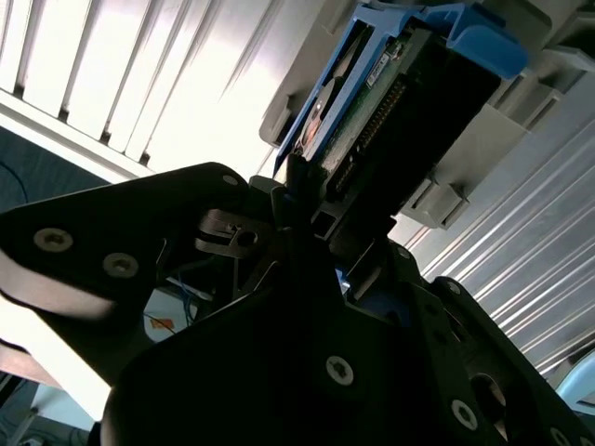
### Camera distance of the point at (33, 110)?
0.331 meters

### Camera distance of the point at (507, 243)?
0.394 meters

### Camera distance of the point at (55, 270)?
0.067 meters

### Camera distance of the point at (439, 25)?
0.107 meters

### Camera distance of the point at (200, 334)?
0.069 meters

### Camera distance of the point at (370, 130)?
0.115 meters

